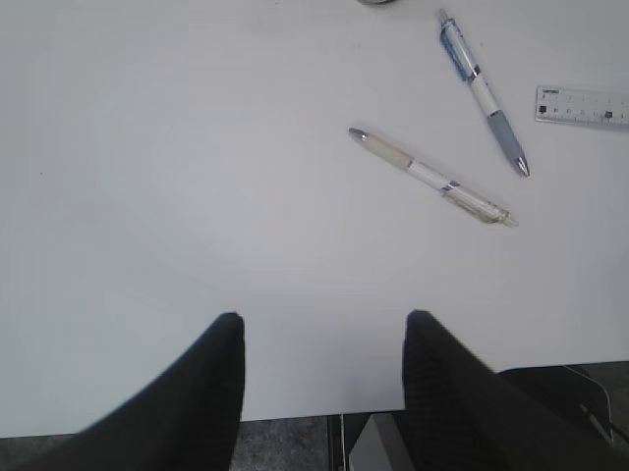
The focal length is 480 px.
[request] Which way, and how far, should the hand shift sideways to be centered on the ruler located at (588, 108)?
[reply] 0.212 metres to the right or so.
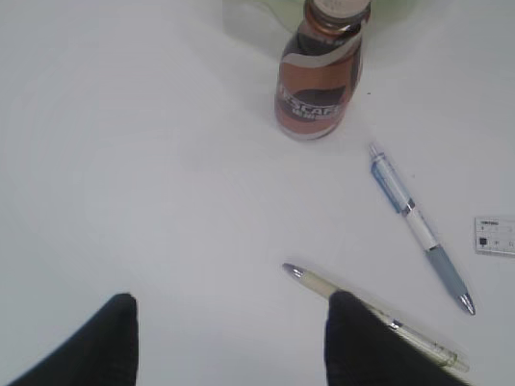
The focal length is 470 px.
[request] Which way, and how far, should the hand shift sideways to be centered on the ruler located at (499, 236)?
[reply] 0.209 metres to the right or so.
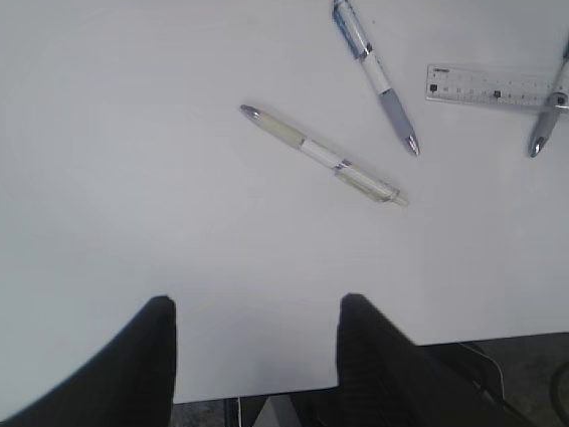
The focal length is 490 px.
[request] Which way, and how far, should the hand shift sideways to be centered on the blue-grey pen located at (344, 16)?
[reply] 0.071 metres to the right or so.
